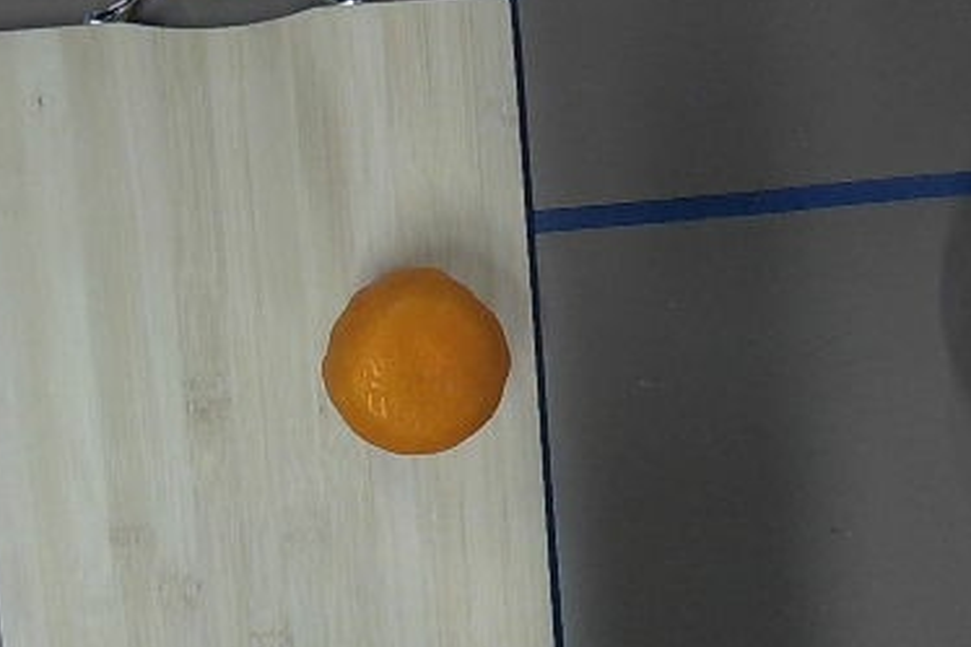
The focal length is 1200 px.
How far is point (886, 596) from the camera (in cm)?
53.4
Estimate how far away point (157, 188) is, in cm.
50.9
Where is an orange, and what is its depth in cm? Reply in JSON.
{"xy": [419, 349], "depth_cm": 44.5}
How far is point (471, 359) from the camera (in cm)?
44.9
